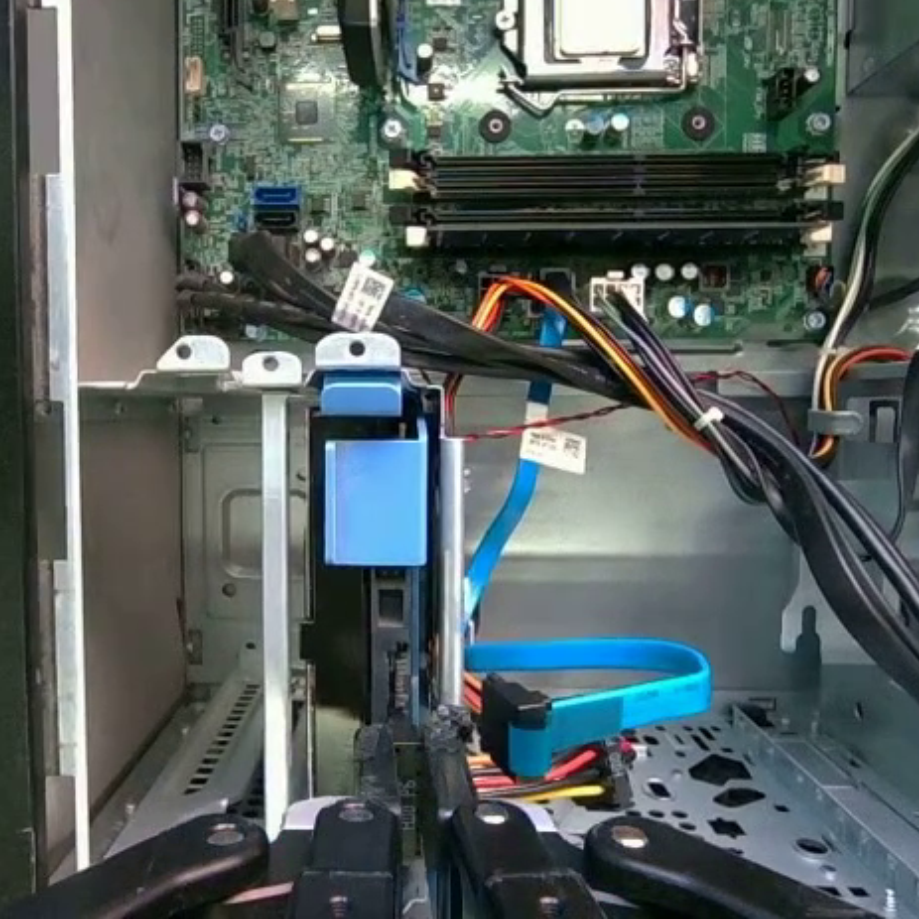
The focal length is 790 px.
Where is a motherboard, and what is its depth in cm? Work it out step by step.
Position in the image: (592, 130)
Edges: (181, 153), (834, 153)
Span in pixels = 834 - 181 = 653 px
True span ~ 23.9 cm
Depth = focal length * true span / span in pixels = 790 * 23.9 / 653 = 28.9 cm
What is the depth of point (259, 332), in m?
0.299
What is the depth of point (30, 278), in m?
0.152
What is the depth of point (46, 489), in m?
0.155
